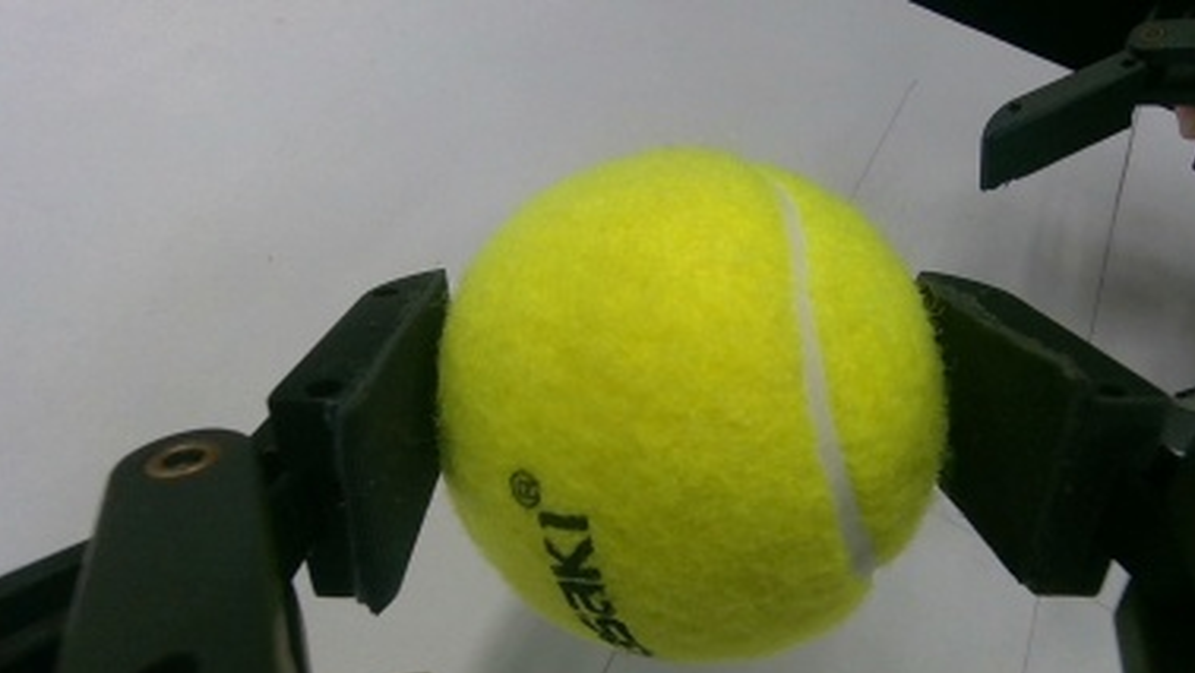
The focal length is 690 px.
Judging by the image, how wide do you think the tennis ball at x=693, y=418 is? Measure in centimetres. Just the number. 6.5
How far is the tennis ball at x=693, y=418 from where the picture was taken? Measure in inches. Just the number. 2.9
